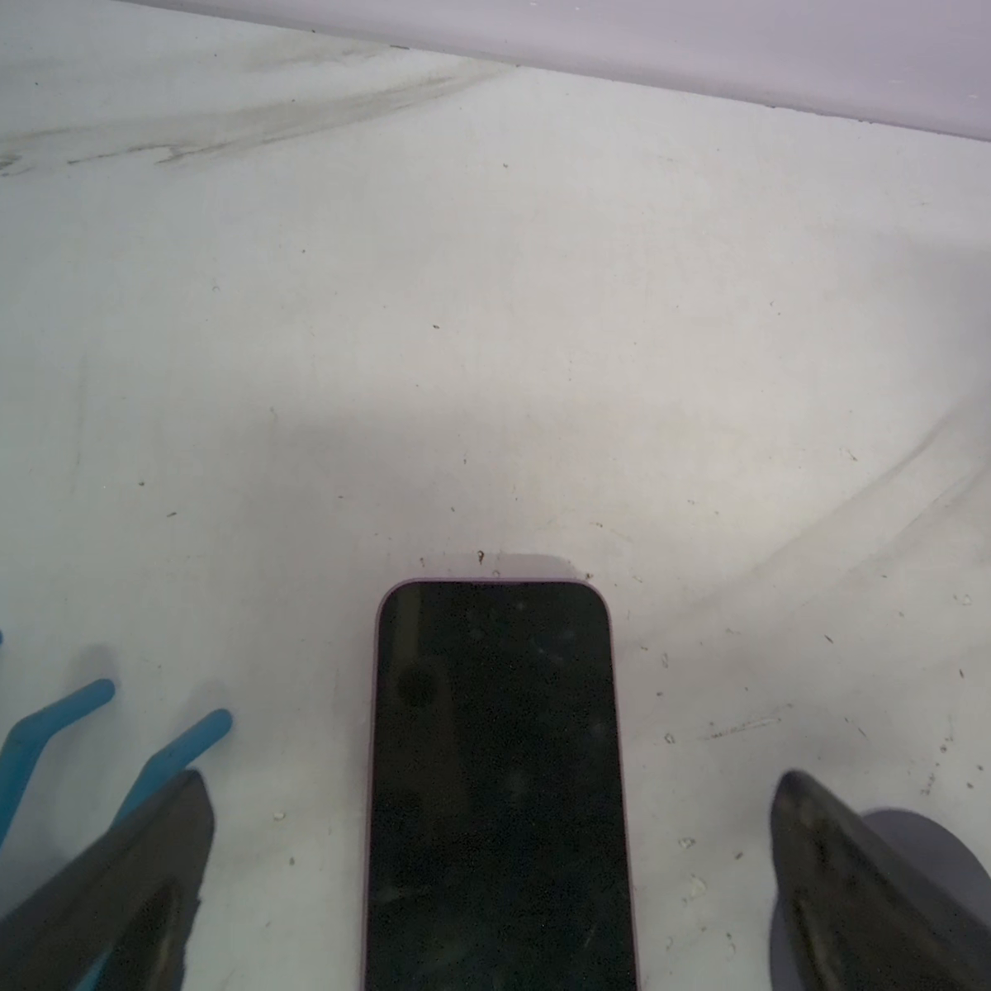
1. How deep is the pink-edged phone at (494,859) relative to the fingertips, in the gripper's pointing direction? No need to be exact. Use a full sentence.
The forward offset of the pink-edged phone at (494,859) from the gripper's fingertips along the tool axis is 1 inch.
